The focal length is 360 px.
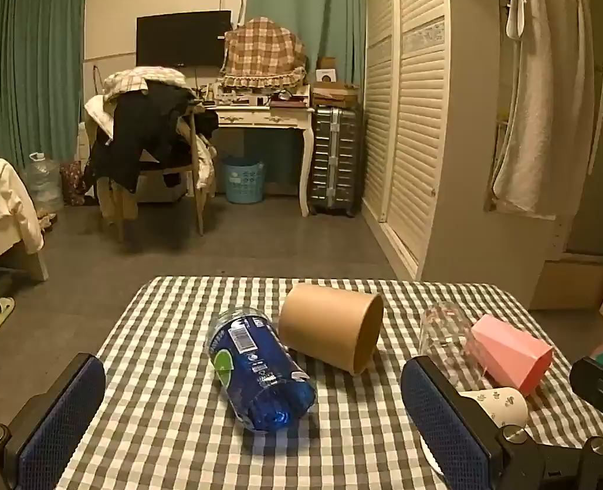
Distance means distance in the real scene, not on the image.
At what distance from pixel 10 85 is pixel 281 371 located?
3782mm

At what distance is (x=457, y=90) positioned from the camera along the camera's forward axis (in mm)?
1070

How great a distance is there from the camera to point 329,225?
91.19 inches

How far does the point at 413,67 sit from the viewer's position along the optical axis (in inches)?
61.32

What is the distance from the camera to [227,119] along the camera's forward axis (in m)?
2.176

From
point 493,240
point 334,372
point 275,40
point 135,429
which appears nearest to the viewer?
point 135,429

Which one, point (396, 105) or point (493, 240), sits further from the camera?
point (396, 105)

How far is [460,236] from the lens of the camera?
50.17 inches

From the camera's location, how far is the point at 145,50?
229.8 cm

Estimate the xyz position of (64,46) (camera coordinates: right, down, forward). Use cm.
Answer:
(-201.1, -180.4, 231.6)

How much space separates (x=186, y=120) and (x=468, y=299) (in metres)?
1.651

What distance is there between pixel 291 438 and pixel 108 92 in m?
1.694

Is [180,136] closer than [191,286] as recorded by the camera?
No

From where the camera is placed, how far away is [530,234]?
4.193 feet

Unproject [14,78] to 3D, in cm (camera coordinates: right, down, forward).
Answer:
(-265.1, -164.6, 235.8)

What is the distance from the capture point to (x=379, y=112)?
2145 millimetres

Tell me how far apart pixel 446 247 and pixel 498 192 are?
11.65 inches

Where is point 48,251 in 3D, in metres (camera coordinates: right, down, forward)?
(-1.424, 0.028, 1.683)

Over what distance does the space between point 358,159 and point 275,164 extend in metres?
0.660

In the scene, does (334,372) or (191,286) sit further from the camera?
(191,286)

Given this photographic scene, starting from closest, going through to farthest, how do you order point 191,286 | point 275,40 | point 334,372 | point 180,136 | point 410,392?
point 410,392, point 334,372, point 191,286, point 180,136, point 275,40

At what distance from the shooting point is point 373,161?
2.290 m

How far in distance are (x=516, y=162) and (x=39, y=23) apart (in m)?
3.744
